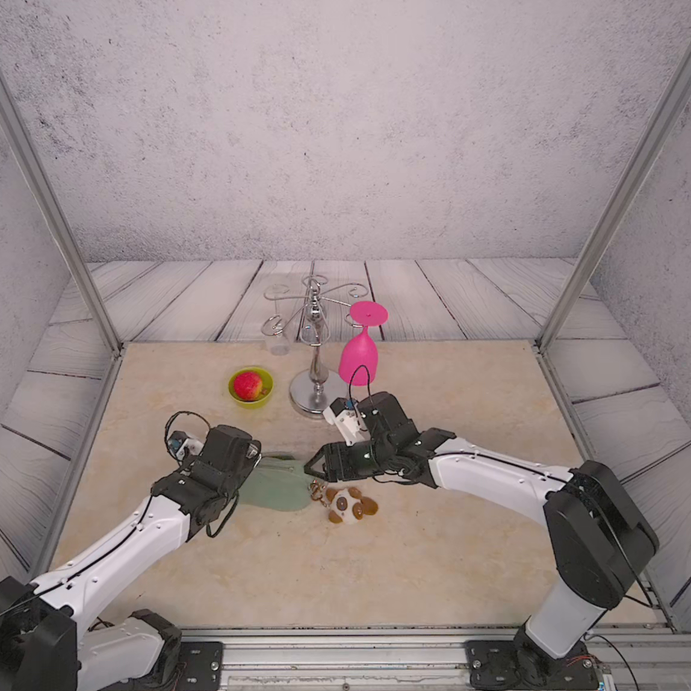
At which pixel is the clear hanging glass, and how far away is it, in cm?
(278, 339), 106.3 cm
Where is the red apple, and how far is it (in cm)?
(247, 384), 106.8 cm
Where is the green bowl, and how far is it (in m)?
(267, 381), 1.099 m
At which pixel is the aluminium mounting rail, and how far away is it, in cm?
(366, 673), 74.8 cm
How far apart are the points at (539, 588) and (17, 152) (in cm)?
126.6
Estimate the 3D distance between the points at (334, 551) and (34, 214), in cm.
90.8
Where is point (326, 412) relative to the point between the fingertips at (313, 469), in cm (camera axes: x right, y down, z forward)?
2.3, -10.8, -2.2
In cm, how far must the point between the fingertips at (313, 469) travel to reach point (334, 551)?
16.9
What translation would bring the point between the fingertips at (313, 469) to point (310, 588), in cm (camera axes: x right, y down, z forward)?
-0.7, 21.4, -2.5
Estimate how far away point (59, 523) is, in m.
0.940
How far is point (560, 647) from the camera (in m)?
0.608
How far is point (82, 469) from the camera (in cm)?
100.2
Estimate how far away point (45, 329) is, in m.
0.964
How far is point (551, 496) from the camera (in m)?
0.488
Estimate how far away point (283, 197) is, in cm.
96.3
